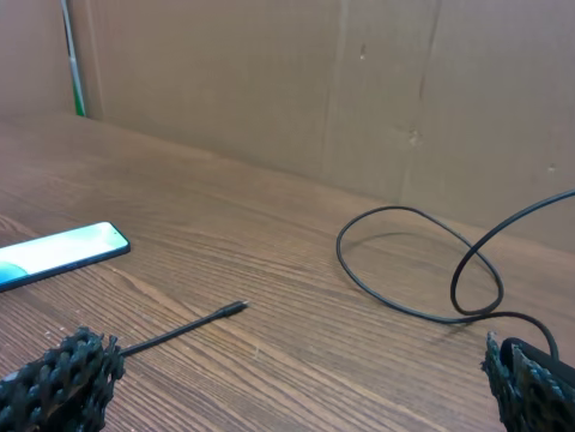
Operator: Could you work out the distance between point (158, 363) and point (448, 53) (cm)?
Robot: 50.7 centimeters
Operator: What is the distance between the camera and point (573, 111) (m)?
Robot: 0.463 meters
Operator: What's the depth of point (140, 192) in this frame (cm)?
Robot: 60.4 centimeters
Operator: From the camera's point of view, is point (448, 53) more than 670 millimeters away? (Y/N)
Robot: N
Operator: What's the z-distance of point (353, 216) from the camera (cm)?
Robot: 57.4 centimeters
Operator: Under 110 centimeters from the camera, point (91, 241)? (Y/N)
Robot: Y
